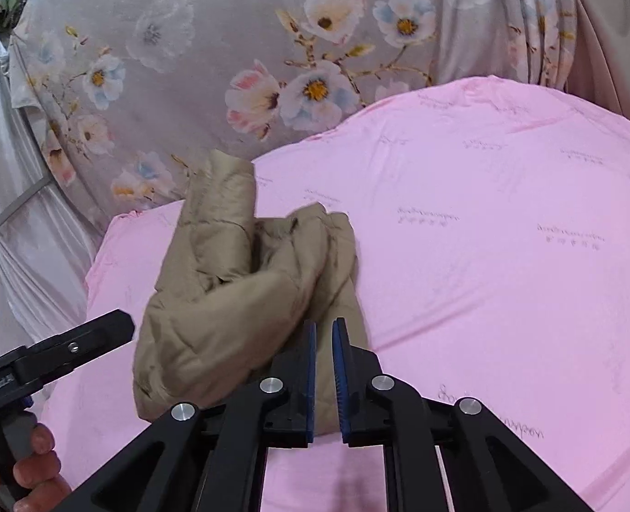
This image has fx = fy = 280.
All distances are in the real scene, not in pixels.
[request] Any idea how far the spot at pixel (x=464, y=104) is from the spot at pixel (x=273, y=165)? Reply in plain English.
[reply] Just about 21.2 inches.
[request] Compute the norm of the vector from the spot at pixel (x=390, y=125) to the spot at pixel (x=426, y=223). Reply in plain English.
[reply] Roughly 15.5 inches in a straight line.
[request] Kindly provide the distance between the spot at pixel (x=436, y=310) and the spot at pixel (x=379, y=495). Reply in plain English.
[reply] About 7.2 inches.
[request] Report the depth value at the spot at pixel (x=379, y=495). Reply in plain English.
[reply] 6.0 inches.
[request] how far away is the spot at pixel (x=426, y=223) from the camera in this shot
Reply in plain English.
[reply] Estimated at 14.3 inches.
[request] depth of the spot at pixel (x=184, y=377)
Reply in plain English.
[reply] Looks like 6.0 inches.
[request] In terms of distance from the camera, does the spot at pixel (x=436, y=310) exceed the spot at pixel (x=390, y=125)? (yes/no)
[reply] no
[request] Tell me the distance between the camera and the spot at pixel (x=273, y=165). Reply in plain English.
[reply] Maybe 28.4 inches.
